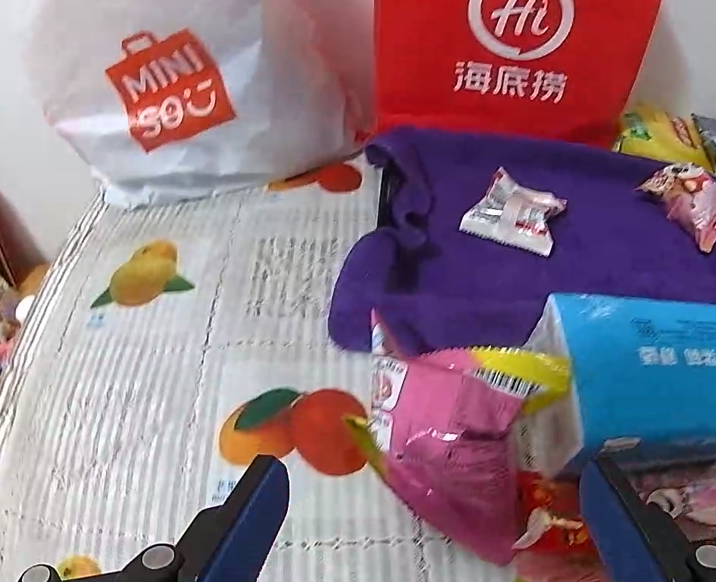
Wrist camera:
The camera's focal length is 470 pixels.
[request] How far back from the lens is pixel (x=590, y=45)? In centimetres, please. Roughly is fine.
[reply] 31 cm.
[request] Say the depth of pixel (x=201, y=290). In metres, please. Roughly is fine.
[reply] 0.32 m.
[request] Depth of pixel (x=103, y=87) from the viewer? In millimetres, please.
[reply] 309 mm.
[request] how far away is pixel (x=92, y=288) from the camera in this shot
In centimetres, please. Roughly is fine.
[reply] 33 cm.
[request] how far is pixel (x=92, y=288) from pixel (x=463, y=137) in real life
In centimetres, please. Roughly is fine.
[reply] 33 cm.
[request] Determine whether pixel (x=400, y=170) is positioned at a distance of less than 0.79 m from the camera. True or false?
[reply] True.
